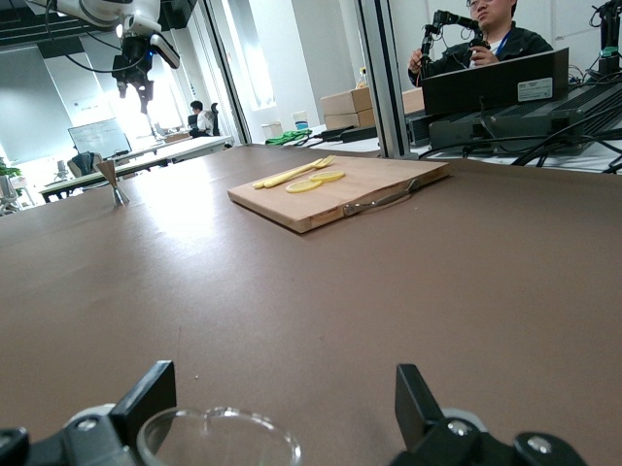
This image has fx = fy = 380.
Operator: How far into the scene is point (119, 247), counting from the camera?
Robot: 0.587 m.
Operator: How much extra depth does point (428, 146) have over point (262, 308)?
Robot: 0.470 m.
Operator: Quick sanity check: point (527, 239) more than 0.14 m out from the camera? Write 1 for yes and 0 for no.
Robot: 1
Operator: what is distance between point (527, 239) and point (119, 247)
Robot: 0.557 m.
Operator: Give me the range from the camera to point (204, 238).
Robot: 0.522 m.
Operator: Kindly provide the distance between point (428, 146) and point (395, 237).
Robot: 0.468 m.
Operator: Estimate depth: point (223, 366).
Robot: 0.244 m.
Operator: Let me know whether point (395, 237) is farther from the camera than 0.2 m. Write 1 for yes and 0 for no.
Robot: 1
